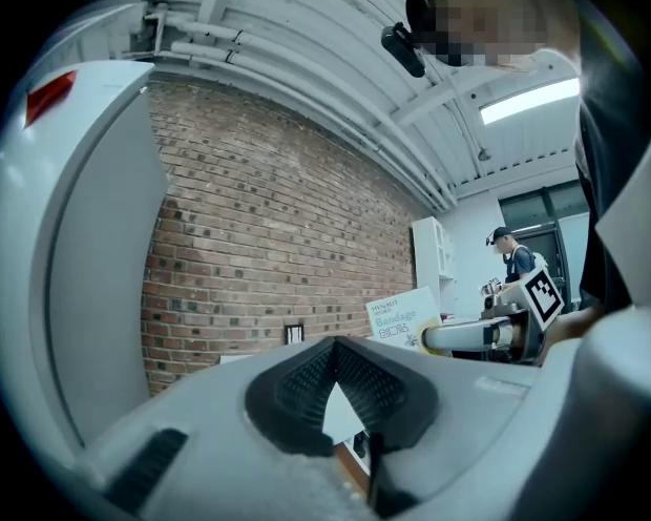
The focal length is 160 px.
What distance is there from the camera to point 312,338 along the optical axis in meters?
0.907

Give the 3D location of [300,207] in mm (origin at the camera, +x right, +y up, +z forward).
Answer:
(-162, 346, 997)

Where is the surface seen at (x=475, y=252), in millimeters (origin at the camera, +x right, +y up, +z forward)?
(2347, 123, 1900)

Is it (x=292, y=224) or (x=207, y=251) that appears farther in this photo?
(x=292, y=224)

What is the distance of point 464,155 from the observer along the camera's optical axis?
1.563 m

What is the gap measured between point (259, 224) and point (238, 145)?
1.809ft

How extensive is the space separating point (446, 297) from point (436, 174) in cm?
167.1

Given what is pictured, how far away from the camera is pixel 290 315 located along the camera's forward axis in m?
0.857

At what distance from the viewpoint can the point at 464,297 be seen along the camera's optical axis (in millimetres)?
1909

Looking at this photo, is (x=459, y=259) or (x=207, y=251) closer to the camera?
(x=207, y=251)

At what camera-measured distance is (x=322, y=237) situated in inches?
41.69

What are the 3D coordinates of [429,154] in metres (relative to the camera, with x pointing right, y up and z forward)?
(1.443, 1.486, 1.702)

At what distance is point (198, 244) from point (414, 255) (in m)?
2.051

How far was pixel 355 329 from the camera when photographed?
3.618 ft

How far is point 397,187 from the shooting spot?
186.6 centimetres

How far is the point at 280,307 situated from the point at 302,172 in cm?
91.2

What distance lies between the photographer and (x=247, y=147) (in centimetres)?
82.8

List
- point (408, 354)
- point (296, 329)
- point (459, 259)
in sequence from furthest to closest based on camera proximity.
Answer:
point (459, 259)
point (296, 329)
point (408, 354)

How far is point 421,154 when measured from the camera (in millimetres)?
1391

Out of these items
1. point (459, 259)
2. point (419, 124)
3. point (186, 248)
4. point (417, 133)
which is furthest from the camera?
point (459, 259)

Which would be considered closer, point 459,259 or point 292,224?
point 292,224

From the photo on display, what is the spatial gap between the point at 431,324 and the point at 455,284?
7.775 feet

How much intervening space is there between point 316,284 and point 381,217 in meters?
0.996
